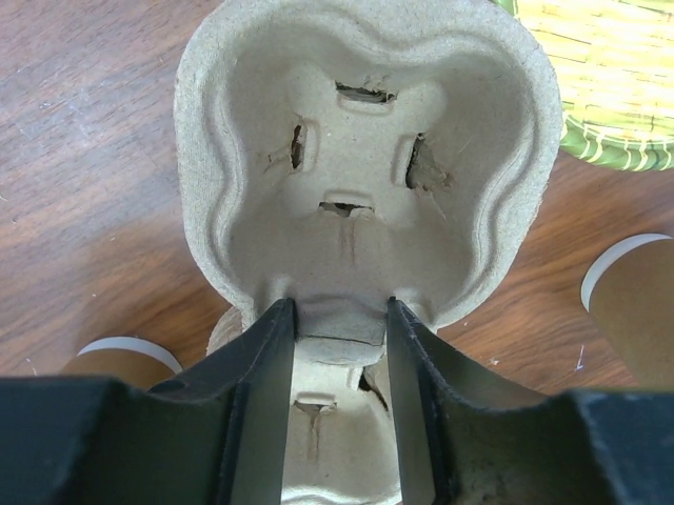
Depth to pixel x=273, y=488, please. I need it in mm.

101 mm

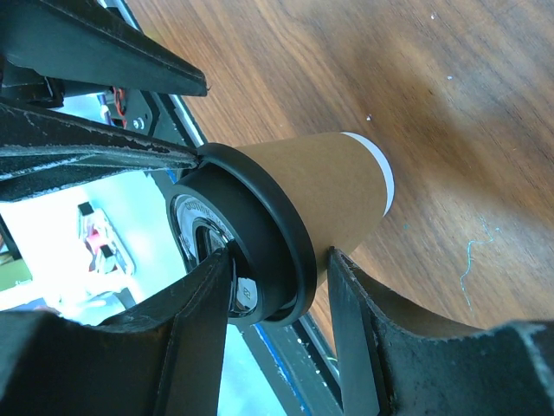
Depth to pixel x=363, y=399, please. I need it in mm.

87 mm

